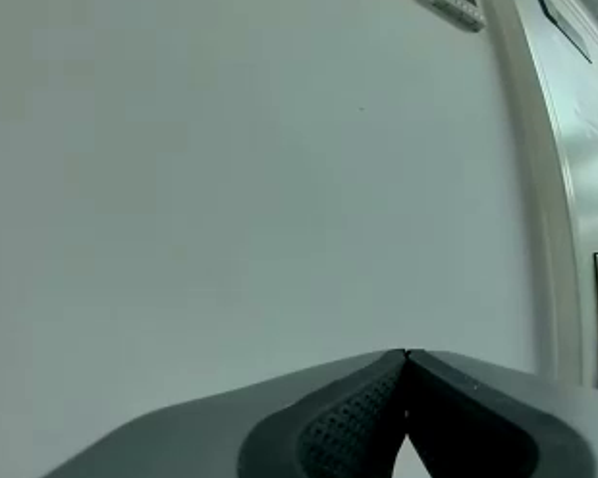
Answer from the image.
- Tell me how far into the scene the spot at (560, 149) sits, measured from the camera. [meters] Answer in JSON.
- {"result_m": 0.25}
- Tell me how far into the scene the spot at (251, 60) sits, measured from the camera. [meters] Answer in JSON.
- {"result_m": 0.18}
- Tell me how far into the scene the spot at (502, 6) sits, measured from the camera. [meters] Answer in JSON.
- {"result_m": 0.30}
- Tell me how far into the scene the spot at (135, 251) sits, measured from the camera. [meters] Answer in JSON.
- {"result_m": 0.15}
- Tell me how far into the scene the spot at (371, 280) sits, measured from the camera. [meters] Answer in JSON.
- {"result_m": 0.19}
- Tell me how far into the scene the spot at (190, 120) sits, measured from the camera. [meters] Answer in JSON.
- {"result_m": 0.17}
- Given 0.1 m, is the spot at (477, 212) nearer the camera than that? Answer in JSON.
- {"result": false}
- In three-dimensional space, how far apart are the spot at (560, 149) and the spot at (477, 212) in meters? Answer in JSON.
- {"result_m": 0.18}
